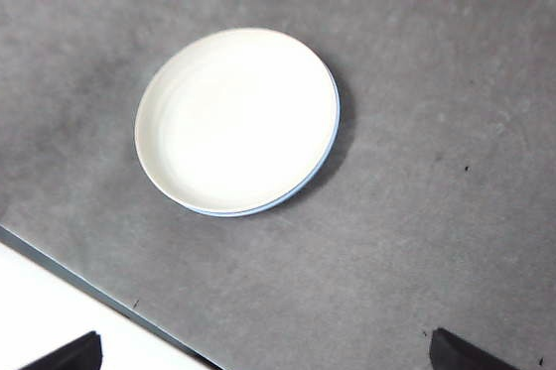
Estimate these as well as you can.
the blue plate near <323, 160> breadth - 7.9 inches
width (the white plate near <235, 119>) - 7.9 inches
distant one of the blue plate near <323, 160>, the white plate near <235, 119> - the white plate
measured depth of the tabletop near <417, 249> - 14.9 inches
